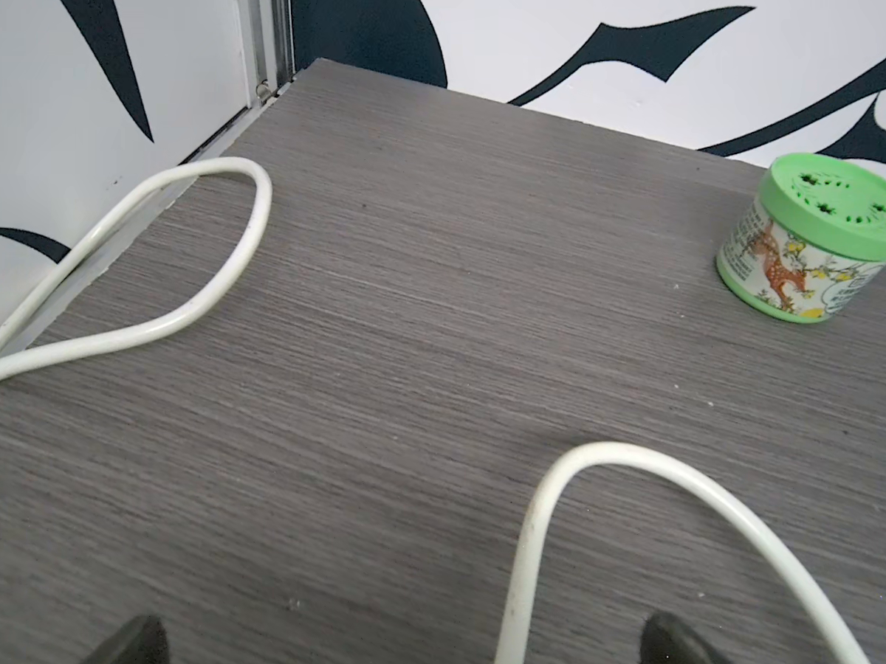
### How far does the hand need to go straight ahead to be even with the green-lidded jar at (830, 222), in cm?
Approx. 16.1cm

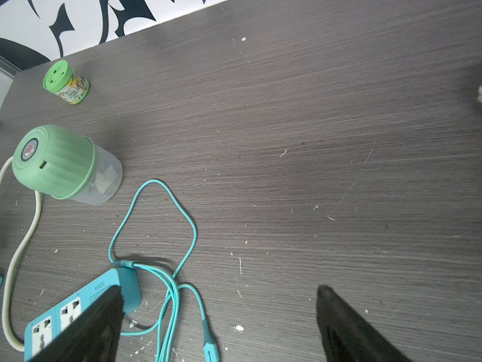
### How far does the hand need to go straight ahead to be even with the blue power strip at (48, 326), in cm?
Approx. 9.6cm

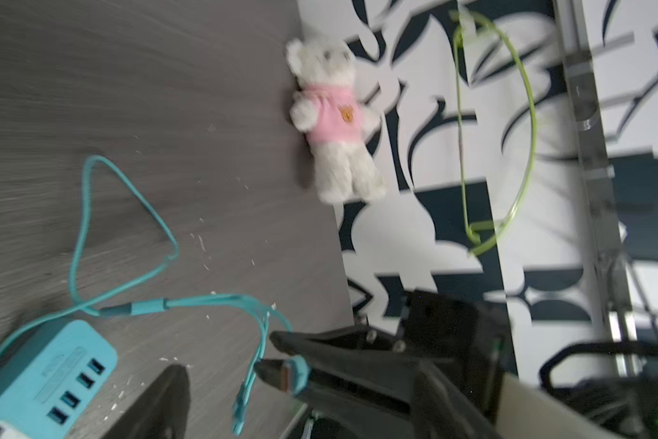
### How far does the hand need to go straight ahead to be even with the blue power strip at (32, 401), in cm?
Approx. 6.1cm

